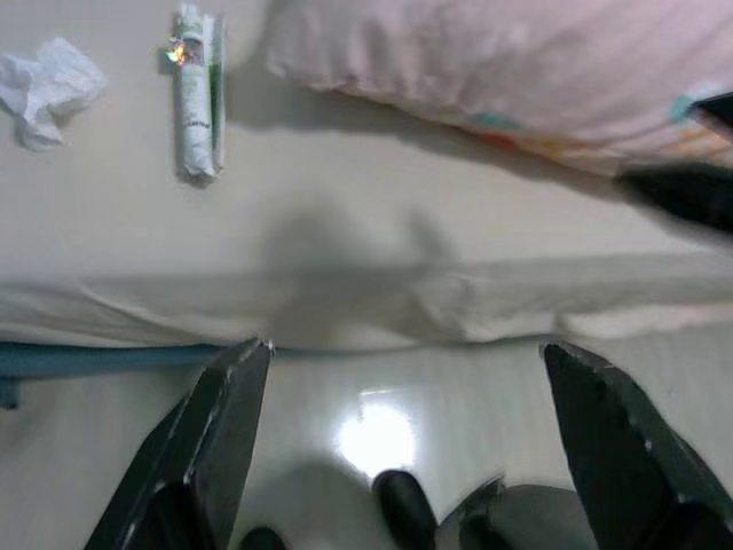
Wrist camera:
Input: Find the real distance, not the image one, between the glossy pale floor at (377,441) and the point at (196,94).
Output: Roughly 58.5 cm.
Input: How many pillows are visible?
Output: There is one pillow in view.
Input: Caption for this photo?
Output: Gripper facing a bed's edge
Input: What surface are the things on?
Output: They are on what looks like a bed covered with a pale sheet.
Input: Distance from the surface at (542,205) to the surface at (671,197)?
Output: Roughly 20.2 cm.
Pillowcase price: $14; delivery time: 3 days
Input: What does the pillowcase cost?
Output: $14
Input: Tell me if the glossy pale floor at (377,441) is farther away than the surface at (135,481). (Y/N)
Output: Y.
